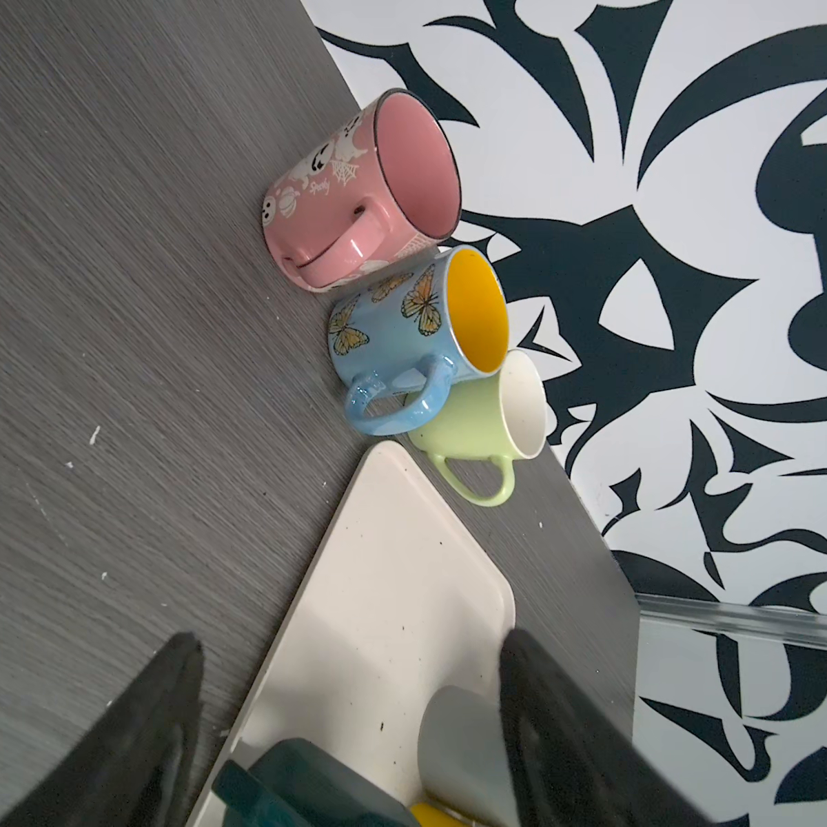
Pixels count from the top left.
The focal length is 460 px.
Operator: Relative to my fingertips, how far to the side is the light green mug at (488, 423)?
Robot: 11.2 cm to the right to line up with the light green mug at (488, 423).
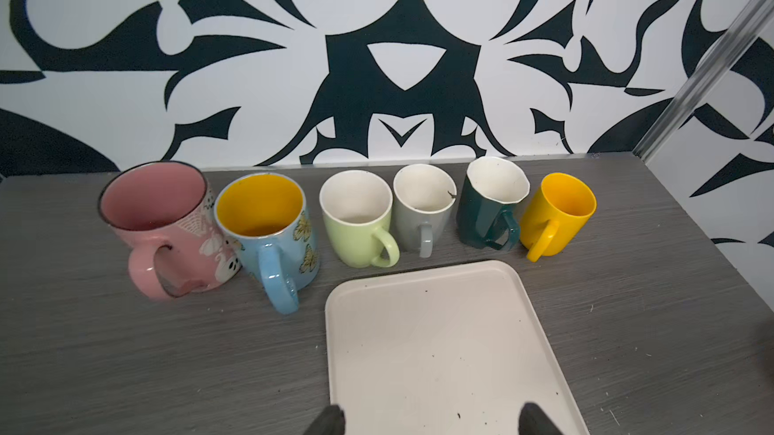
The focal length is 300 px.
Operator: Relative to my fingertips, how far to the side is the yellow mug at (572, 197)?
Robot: 22.2 cm to the right to line up with the yellow mug at (572, 197).
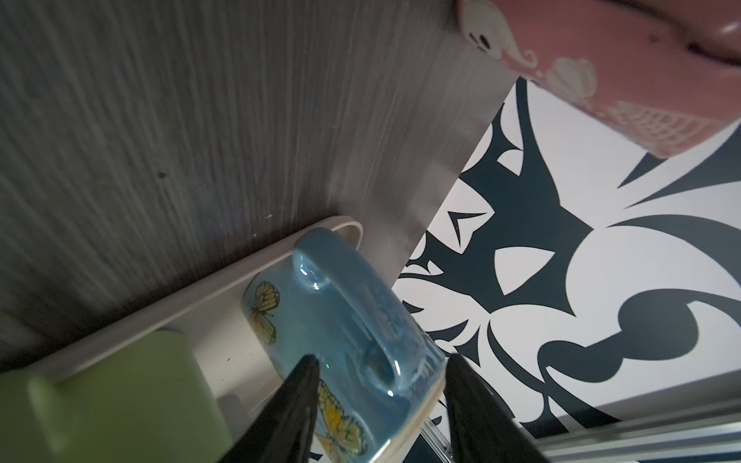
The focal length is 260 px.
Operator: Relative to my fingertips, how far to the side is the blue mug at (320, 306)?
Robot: 3.1 cm to the left to line up with the blue mug at (320, 306).
